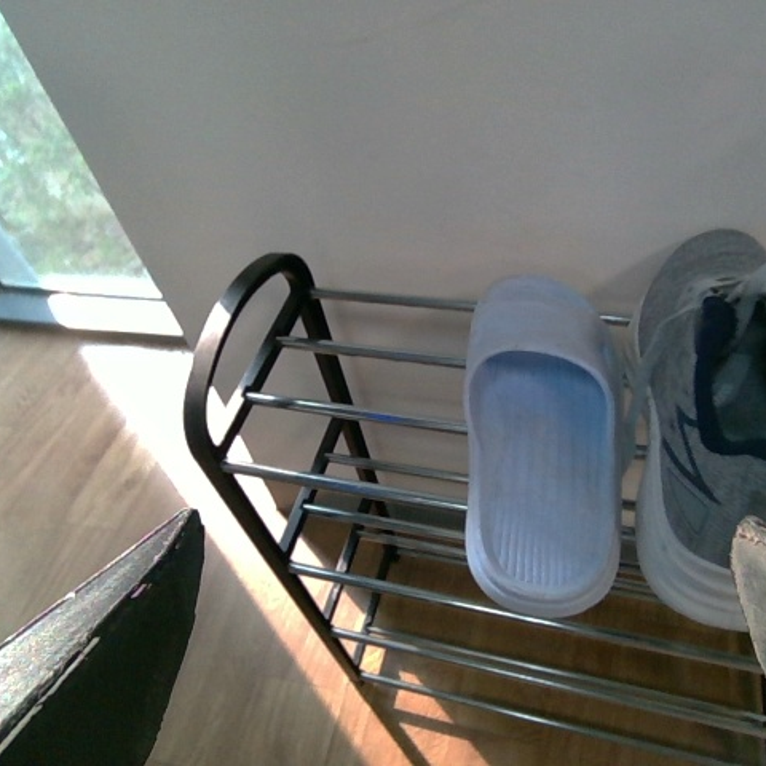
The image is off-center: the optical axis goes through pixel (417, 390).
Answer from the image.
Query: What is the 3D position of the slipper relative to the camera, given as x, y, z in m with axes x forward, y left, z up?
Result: (0.409, -0.080, -0.003)
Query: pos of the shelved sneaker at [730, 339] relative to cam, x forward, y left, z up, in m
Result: (0.315, -0.156, 0.026)
